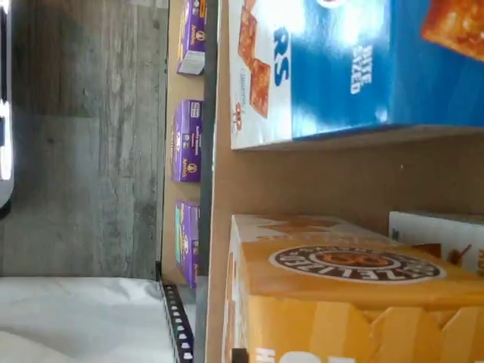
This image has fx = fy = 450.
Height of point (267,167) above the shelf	0.0 cm
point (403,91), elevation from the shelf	21.4 cm
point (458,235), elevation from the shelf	8.3 cm
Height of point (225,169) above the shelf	0.0 cm
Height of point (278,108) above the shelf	11.7 cm
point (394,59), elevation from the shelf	21.2 cm
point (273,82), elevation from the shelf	11.0 cm
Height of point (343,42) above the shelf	18.3 cm
